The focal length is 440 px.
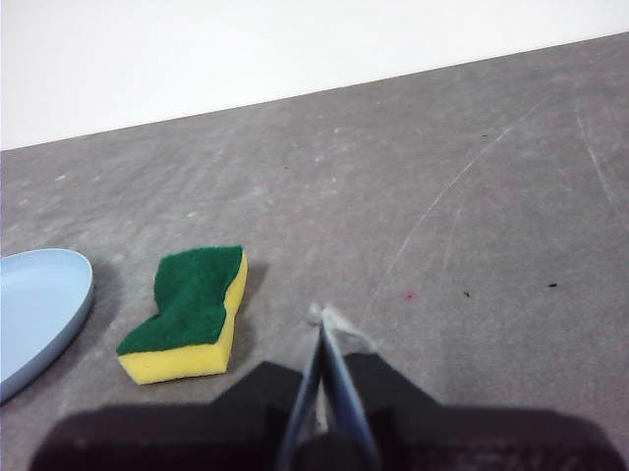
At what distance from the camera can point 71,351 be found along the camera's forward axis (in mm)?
330

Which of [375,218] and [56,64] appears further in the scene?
[56,64]

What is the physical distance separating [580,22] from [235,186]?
22.90 inches

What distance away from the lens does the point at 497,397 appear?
0.753ft

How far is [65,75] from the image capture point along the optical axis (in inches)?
30.90

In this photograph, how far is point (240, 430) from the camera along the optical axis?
54 mm

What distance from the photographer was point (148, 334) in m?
0.27

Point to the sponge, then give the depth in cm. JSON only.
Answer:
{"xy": [191, 312], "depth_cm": 28.5}

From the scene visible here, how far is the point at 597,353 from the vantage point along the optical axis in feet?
0.78

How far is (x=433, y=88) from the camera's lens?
2.105 feet

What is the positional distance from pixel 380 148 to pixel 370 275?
0.22 meters

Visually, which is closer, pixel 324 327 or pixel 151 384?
pixel 324 327

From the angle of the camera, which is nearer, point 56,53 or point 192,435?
point 192,435

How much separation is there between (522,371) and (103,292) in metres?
0.33

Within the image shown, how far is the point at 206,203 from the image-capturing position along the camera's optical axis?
19.21 inches

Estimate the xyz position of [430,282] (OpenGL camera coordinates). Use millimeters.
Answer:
(76, -34, -311)

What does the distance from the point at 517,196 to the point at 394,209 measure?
0.10 metres

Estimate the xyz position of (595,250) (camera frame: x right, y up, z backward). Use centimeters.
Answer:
(18.5, -1.1, -30.2)
